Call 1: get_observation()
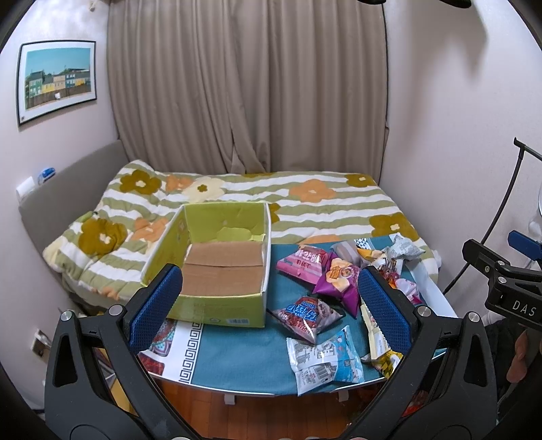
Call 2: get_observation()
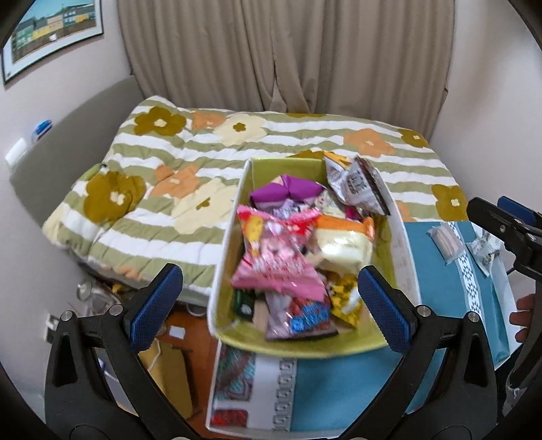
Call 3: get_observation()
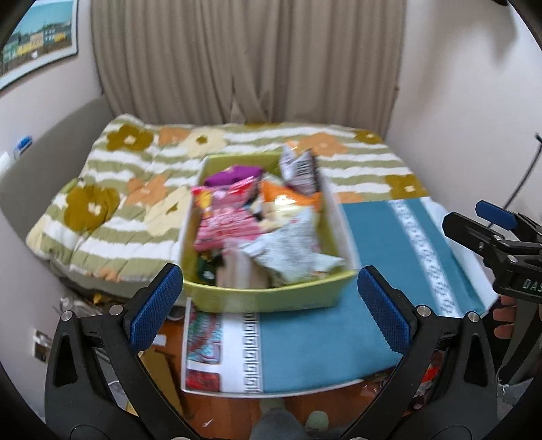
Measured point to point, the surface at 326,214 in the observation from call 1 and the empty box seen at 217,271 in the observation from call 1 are 30.1 inches apart.
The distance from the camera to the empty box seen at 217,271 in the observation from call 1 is 21.4 inches.
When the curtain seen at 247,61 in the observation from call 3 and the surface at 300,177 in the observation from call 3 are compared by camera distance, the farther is the curtain seen at 247,61 in the observation from call 3.
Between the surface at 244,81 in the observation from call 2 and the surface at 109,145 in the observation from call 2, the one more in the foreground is the surface at 109,145 in the observation from call 2.
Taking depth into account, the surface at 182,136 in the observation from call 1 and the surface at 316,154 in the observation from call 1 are 41.2 inches apart.
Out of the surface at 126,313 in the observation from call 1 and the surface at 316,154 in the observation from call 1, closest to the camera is the surface at 126,313 in the observation from call 1.
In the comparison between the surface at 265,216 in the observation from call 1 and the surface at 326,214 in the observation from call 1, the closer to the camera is the surface at 265,216 in the observation from call 1.
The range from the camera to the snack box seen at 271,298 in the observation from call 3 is 11.2 inches.
